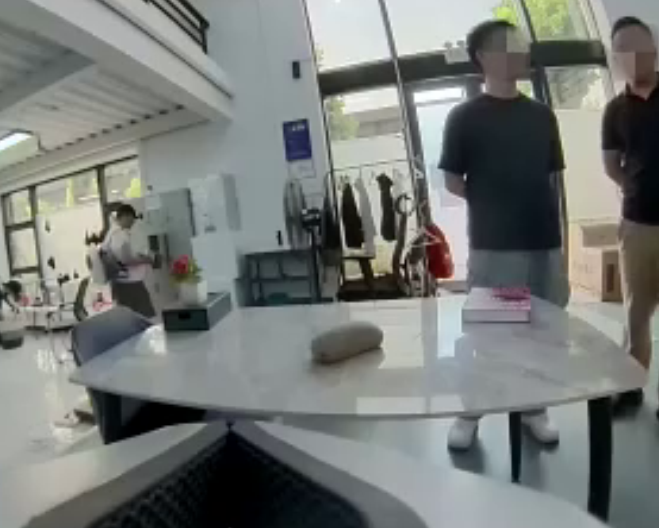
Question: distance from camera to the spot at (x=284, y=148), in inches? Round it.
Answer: 150

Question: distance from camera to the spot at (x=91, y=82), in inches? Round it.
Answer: 99

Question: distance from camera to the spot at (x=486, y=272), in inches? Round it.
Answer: 56

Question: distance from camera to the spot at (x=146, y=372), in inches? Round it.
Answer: 28

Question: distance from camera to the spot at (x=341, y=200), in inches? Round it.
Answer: 146

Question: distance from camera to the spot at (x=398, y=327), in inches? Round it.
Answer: 35

